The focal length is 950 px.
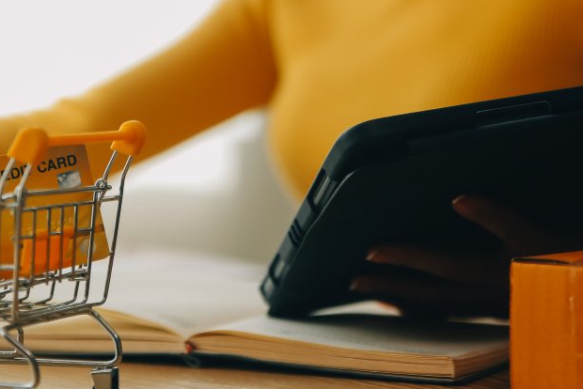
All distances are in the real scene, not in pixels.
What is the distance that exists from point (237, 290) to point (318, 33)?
1.81 feet

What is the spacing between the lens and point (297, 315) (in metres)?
0.70

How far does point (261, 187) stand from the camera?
2.68 metres

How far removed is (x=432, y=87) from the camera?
1111 millimetres

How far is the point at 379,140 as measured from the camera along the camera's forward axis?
47 centimetres

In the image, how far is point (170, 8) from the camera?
240 cm

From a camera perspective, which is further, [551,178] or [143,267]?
[143,267]

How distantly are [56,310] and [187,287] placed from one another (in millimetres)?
324

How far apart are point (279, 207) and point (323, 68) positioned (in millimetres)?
1458

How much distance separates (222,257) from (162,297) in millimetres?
1839

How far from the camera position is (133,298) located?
763 millimetres

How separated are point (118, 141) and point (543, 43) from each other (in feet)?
2.19

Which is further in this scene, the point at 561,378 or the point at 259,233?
the point at 259,233

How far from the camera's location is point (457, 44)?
1.12 metres

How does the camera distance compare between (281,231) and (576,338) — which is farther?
(281,231)

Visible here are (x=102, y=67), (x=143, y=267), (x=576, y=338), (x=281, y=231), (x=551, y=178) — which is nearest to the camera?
(x=576, y=338)

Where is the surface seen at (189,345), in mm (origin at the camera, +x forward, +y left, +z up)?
(639, 67, -100)

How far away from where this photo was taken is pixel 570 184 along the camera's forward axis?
0.64 m

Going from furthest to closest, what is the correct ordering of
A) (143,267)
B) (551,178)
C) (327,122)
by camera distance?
(327,122)
(143,267)
(551,178)

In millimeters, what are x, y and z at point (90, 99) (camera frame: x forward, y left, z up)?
(1031, 214, 102)

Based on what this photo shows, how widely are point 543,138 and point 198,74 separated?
2.48 ft

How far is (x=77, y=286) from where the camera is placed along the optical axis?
21.9 inches

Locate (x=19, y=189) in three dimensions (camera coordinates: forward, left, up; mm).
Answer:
(482, 134, 3)
